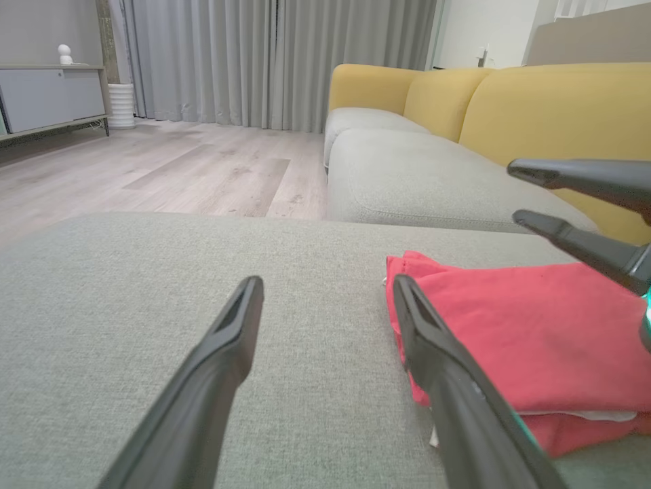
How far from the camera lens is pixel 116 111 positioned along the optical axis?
2.778 meters

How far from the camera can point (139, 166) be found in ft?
6.336

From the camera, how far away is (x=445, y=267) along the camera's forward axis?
27.9 cm

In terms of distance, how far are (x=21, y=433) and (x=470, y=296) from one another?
0.289 m

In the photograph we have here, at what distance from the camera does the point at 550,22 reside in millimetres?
1510

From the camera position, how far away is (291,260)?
13.19 inches

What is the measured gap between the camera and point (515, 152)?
43.42 inches

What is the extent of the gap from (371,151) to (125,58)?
135.69 inches

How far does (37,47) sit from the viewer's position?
7.230ft

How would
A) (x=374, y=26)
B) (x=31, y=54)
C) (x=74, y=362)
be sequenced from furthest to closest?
(x=374, y=26) → (x=31, y=54) → (x=74, y=362)

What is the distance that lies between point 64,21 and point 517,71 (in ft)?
10.111

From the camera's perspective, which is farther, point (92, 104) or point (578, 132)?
point (92, 104)

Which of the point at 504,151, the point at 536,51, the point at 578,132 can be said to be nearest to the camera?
the point at 578,132

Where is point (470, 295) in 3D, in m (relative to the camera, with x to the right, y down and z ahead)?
(0.108, 0.038, 0.244)

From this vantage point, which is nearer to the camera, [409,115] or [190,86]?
[409,115]

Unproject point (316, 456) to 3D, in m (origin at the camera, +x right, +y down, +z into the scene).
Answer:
(-0.005, 0.112, 0.168)

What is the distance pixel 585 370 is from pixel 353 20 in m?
3.718

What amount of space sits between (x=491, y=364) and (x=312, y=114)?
11.986 ft

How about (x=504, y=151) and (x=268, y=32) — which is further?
(x=268, y=32)

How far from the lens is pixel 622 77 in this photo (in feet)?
2.443

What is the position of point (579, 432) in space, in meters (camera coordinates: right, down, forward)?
(0.145, 0.107, 0.177)

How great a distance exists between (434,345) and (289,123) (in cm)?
376.8

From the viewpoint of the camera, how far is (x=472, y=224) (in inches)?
25.16
